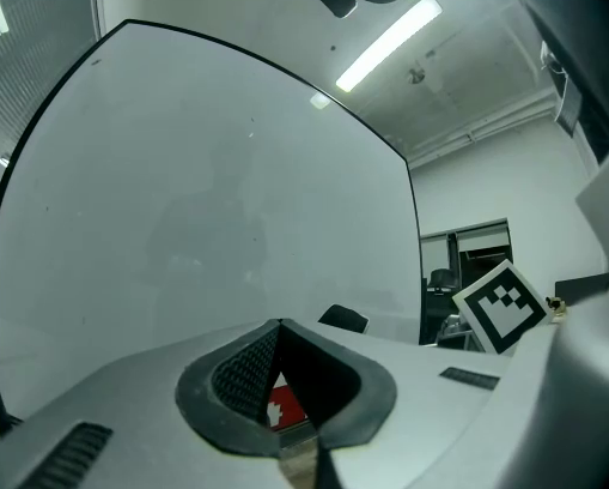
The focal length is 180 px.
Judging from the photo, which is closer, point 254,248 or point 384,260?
point 254,248

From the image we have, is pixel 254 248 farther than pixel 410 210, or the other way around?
pixel 410 210

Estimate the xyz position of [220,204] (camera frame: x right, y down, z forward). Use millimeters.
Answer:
(-122, -58, 242)

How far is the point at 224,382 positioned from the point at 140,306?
191 mm

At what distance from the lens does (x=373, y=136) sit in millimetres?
624

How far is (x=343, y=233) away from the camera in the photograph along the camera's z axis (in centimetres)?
39.7

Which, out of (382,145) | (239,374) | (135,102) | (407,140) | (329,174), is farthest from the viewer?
(407,140)

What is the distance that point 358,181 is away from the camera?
476 mm

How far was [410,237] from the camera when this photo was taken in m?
0.640

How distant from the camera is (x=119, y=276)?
0.487 feet

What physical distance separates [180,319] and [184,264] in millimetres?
71

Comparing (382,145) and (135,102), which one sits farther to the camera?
(382,145)

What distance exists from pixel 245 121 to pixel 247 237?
0.227 metres

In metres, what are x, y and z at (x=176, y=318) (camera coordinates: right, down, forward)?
(-0.155, 0.095, 0.184)

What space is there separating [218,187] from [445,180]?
12.710ft

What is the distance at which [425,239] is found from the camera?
9.650 feet

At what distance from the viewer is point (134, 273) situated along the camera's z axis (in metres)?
0.161

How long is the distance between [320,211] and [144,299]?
32.7cm

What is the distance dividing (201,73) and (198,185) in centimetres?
26.2

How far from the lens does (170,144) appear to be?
20.1cm

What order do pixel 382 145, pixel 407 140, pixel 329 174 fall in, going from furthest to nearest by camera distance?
pixel 407 140 → pixel 382 145 → pixel 329 174

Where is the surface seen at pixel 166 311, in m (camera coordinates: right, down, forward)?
(-0.165, 0.085, 0.178)

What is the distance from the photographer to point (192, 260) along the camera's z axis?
20.8cm
